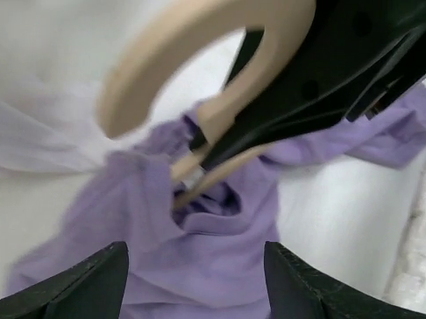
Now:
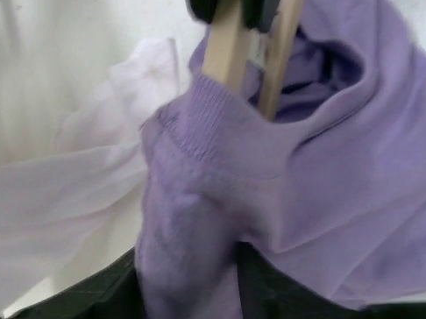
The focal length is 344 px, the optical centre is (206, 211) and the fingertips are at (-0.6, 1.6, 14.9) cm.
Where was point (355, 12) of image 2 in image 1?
[259, 183]
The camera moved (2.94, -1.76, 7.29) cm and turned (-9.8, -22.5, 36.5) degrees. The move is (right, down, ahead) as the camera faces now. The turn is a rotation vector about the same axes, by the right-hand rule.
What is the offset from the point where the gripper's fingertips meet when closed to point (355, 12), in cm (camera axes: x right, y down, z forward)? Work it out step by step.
Same point in image 1: (259, 183)
Lens distortion: small
Without the rotation = (259, 183) rotated by (9.8, 22.5, -36.5) degrees = (355, 40)
Shift in y = 40 - 12 = 28 px
Pixels from centre = 40 - 211 = -171 px
Depth = (focal length × move down - pixels from centre × move ahead) / shift = (344 × (-1.76) - (-171) × 7.29) / 28 = (-605.44 - (-1246.59)) / 28 = 641.15 / 28 = 22.9 cm
Right of the camera ≈ 10.1 cm
Down from the camera ≈ -13.4 cm
Offset = (right, down, depth) - fingertips = (10.1, -13.4, 22.9) - (-0.6, 1.6, 14.9) = (10.7, -15.0, 8.0) cm
Between the fingers? no
